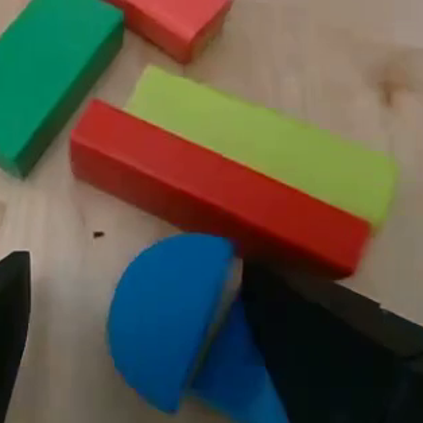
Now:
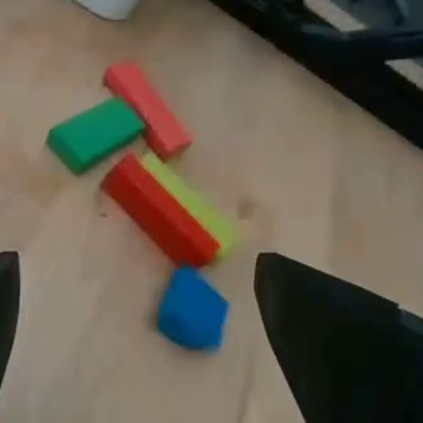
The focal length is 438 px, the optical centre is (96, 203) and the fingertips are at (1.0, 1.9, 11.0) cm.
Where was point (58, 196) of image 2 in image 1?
[2, 225]
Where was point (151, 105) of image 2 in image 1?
out of view
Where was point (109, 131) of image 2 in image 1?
[56, 65]
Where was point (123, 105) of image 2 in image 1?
out of view
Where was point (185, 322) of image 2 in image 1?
out of view
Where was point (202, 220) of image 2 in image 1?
[307, 181]
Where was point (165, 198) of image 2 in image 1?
[203, 166]
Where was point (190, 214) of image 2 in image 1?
[273, 179]
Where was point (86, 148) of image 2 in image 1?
[15, 132]
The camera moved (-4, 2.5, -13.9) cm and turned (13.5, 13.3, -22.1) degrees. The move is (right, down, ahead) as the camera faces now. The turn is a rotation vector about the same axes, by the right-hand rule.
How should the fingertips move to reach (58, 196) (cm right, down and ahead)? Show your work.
Match in image 1: (2, 225)
Lens distortion: small
Corrected for the turn = (2, 225) rotated by (-13.5, -13.3, 22.1) degrees = (-138, 273)
Shift in x = -138 − 58 = -196 px
Pixels from centre = -138 − 96 = -234 px
Depth = (focal length × move right − pixels from centre × move ahead) ÷ shift = (438 × (-4) − (-234) × (-13.9)) ÷ (-196) = (-1752 − 3252.6) ÷ (-196) = -5004.6 ÷ (-196) = 25.5 cm
Right of the camera = (x − centre x) × depth ÷ focal length = (58 − 96) × 25.5 ÷ 438 = -2.2 cm
Down from the camera = (y − centre y) × depth ÷ focal length = (196 − 203) × 25.5 ÷ 438 = -0.4 cm
From the fingertips = (right, down, depth) − fingertips = (-2.2, -0.4, 25.5) − (1.0, 1.9, 11.0) = (-3.2, -2.3, 14.5) cm
Between the fingers? no
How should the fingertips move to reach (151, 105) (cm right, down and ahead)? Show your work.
Match in image 1: out of view, so can't triangulate
Depth by eye ≈ 29.8 cm
Right of the camera = (x − centre x) × depth ÷ focal length = (151 − 96) × 29.8 ÷ 438 = 3.7 cm
Down from the camera = (y − centre y) × depth ÷ focal length = (105 − 203) × 29.8 ÷ 438 = -6.7 cm
From the fingertips = (right, down, depth) − fingertips = (3.7, -6.7, 29.8) − (1.0, 1.9, 11.0) = (2.7, -8.6, 18.8) cm
Between the fingers? no
